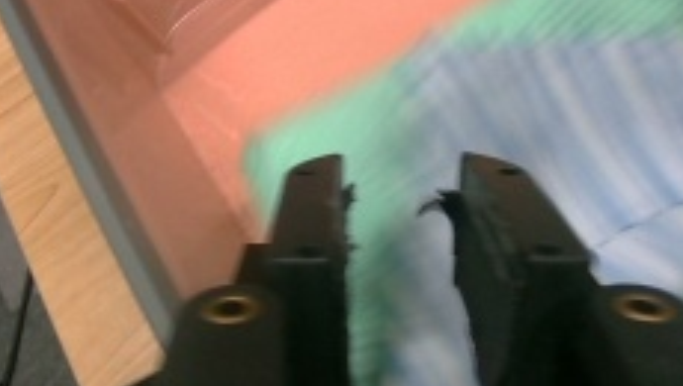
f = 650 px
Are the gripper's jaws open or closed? The gripper's jaws are open, with a gap between them.
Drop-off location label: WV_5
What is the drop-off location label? WV_5
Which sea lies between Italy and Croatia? The Adriatic Sea
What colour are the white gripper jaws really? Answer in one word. Black
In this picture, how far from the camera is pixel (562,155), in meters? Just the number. 0.173
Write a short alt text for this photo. A blurry close-up of a dark robot gripper over fabric in a pinkish container on a wooden surface.
